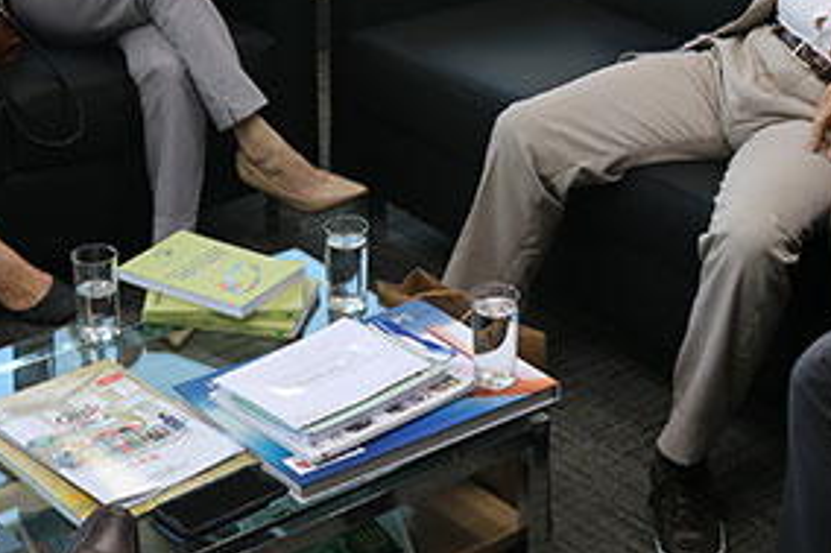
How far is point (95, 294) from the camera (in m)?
2.779
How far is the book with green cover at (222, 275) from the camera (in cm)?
282.2
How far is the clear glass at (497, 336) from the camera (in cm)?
257.6
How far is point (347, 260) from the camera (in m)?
2.832
